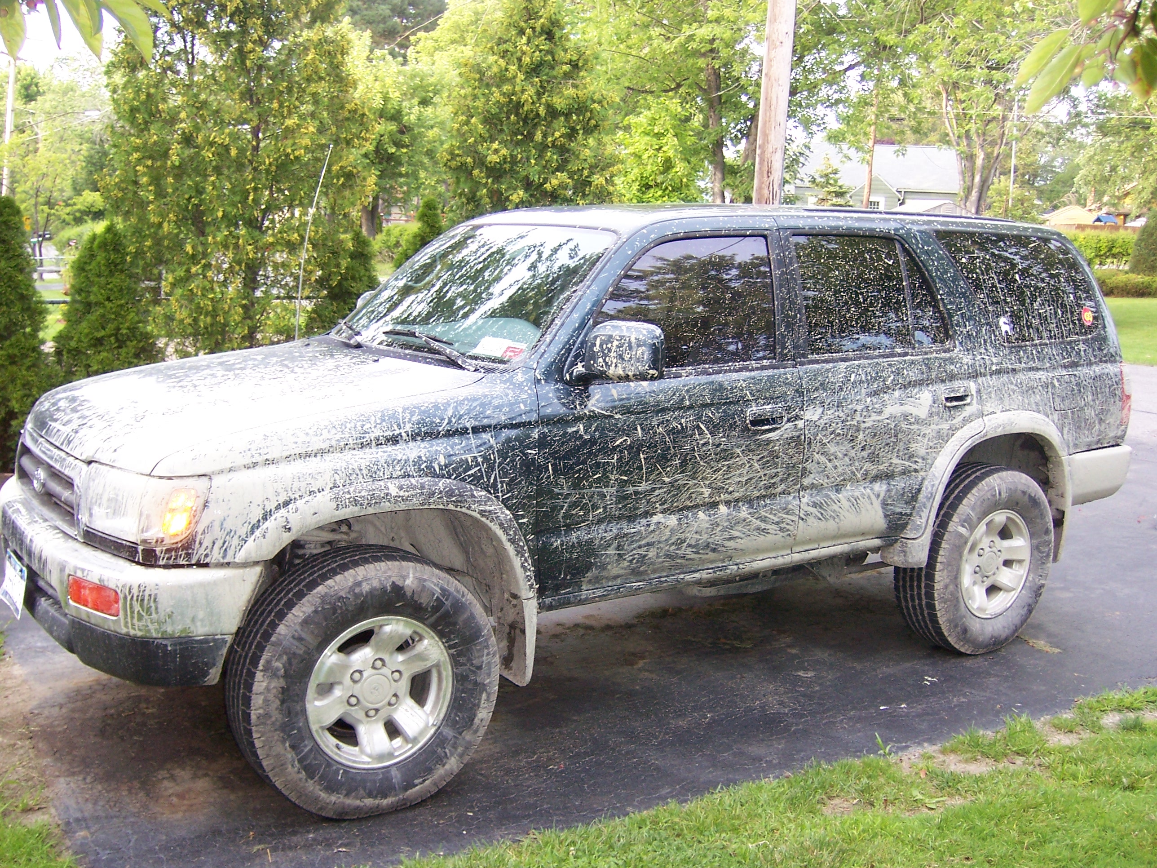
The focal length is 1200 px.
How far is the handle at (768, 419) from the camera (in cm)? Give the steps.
Edge pixels: (747, 419), (786, 415)
Real size: about 13.2 cm
Size in the image = sqrt((786 - 747)^2 + (419 - 415)^2) = 39 px
Depth = focal length * real size / size in the image = 1200 * 13.2 / 39 = 406.2 cm
